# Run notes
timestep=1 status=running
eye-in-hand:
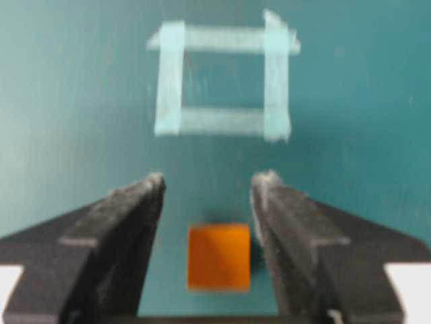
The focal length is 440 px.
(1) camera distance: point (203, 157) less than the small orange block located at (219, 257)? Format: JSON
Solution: {"answer": false}
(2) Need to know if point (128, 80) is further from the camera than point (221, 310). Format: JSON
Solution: {"answer": true}
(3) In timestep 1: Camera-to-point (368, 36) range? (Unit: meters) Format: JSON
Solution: {"answer_m": 0.225}
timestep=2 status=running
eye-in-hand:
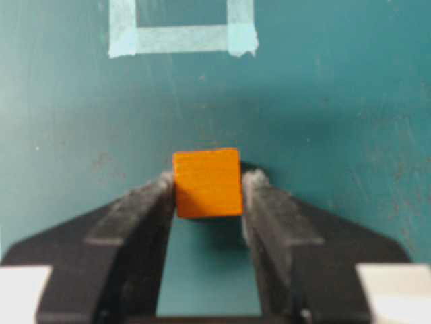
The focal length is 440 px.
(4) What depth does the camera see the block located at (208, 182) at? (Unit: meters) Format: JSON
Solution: {"answer_m": 0.156}
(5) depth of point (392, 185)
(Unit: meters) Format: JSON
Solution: {"answer_m": 0.183}
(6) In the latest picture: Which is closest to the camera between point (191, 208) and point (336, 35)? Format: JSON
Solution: {"answer": "point (191, 208)"}
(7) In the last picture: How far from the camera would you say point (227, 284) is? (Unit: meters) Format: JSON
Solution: {"answer_m": 0.175}
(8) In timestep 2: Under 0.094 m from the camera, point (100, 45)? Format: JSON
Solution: {"answer": false}
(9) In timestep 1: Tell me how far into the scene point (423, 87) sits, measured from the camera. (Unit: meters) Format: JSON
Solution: {"answer_m": 0.218}
